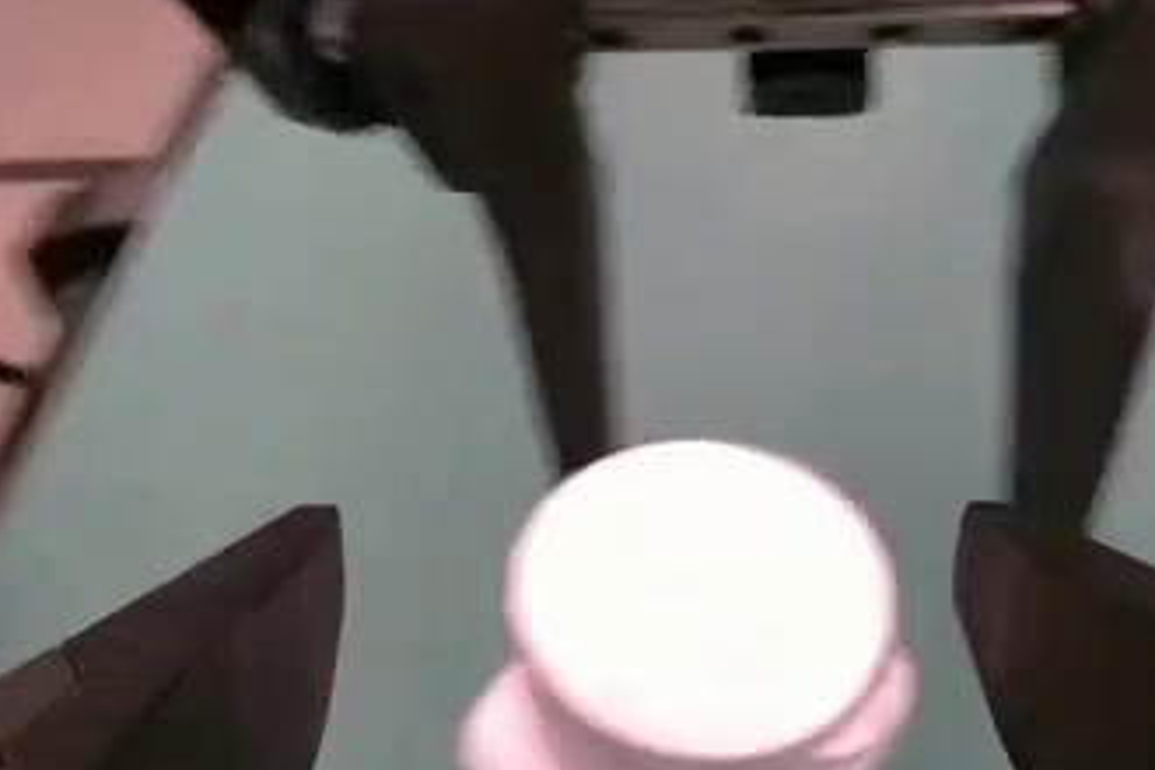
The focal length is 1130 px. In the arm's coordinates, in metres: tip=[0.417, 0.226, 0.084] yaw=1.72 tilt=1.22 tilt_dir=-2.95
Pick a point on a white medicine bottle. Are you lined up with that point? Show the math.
White medicine bottle: pixel (684, 726)
Where the gripper would land, going straight down: (651, 590)
Gap right in the picture ≈ 0.003 m
Gap up in the picture ≈ -0.016 m
Picture right, in the arm's axes = (cos(yaw), sin(yaw)) = (cos(1.72), sin(1.72)) = (-0.149, 0.989)
Picture up, in the arm's axes = (-sin(yaw), cos(yaw)) = (-0.989, -0.149)
Move = gap right × picture right + gap up × picture up = 0.003 × (-0.149, 0.989) + (-0.016) × (-0.989, -0.149) = (0.015, 0.005) m
Goal = tip + move = (0.417, 0.226) + (0.015, 0.005) = (0.432, 0.231) m
Length of the move = √(0.015² + 0.005²) = 0.016 m
Lined up (within 0.02 m)? 0.016 < 0.02, so yes
